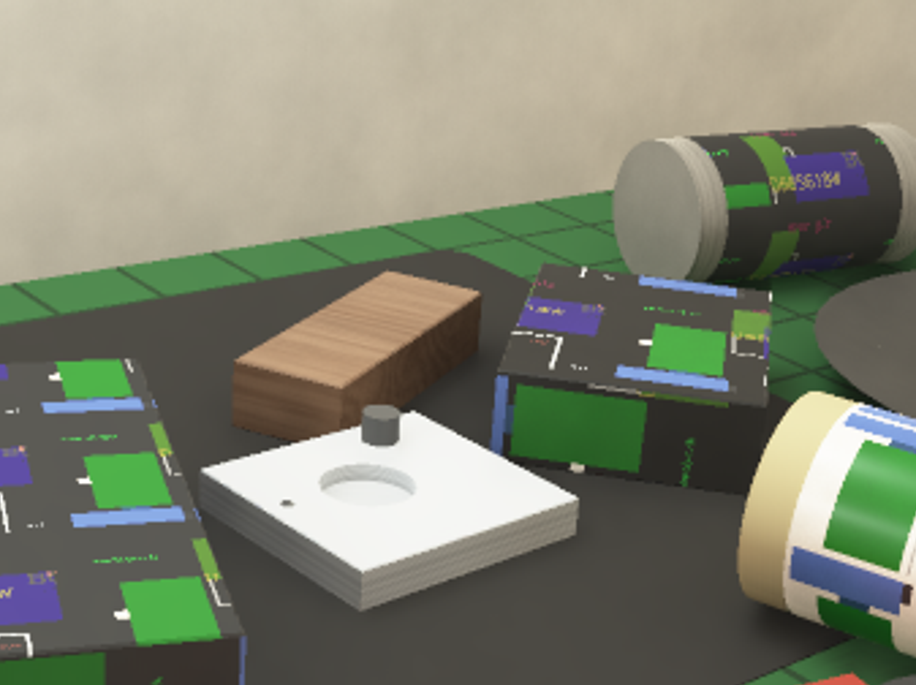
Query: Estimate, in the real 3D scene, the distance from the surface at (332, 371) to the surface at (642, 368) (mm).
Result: 110 millimetres
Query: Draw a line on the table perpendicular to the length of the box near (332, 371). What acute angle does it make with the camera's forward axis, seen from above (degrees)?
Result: 65 deg
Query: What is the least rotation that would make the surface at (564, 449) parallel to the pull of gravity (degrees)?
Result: 0 deg
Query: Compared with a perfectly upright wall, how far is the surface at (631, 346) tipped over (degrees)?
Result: 90 deg
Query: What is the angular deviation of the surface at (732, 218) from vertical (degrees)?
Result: 12 deg
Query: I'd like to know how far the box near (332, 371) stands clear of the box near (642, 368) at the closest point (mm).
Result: 21 millimetres
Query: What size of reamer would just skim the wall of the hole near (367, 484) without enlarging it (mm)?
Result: 32 millimetres
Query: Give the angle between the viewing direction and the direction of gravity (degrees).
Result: 69 deg
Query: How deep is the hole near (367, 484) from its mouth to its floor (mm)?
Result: 6 millimetres
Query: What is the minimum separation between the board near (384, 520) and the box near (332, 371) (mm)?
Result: 8 millimetres
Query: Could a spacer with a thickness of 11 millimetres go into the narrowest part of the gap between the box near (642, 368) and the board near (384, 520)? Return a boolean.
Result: true
